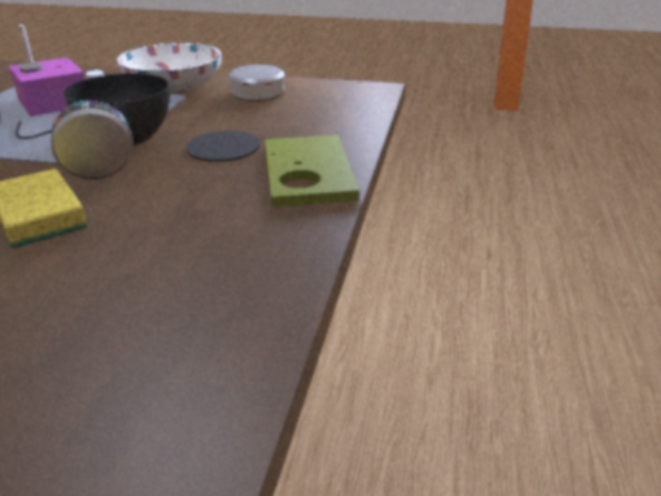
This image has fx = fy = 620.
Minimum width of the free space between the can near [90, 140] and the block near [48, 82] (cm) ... 21.6
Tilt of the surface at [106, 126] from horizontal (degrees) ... 89
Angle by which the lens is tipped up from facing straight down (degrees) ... 57
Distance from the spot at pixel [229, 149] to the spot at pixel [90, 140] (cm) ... 16.5
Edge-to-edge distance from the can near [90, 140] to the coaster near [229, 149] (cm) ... 7.0
